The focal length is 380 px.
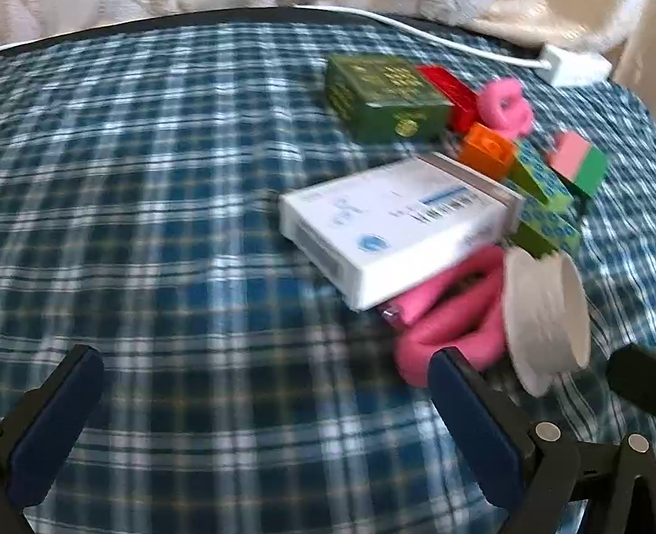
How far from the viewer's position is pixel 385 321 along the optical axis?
162 millimetres

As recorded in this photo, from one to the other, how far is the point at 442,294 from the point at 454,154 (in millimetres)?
117

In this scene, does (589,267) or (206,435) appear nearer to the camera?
(206,435)

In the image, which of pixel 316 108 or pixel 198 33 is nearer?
pixel 316 108

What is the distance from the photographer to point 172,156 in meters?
0.202

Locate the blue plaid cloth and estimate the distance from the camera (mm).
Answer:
(77, 200), 173 mm

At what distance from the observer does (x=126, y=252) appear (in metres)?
0.161

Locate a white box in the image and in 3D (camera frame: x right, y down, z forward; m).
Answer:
(401, 225), at (0.029, -0.016, 0.150)

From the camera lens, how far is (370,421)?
0.137 meters

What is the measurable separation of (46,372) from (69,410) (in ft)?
0.223

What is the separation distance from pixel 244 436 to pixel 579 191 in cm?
25.9

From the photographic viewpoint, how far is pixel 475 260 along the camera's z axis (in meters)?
0.168

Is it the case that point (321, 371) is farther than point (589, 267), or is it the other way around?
point (589, 267)

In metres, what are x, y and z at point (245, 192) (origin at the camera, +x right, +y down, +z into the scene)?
(-0.042, -0.039, 0.192)

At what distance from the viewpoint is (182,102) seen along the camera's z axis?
0.235 meters

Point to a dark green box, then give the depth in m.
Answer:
[382,100], 0.212 m

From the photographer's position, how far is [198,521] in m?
0.106

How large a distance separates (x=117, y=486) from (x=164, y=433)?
28mm

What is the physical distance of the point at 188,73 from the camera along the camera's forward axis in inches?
10.09

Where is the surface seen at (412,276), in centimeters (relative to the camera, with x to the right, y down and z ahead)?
(3.3, 0.4, 14.7)
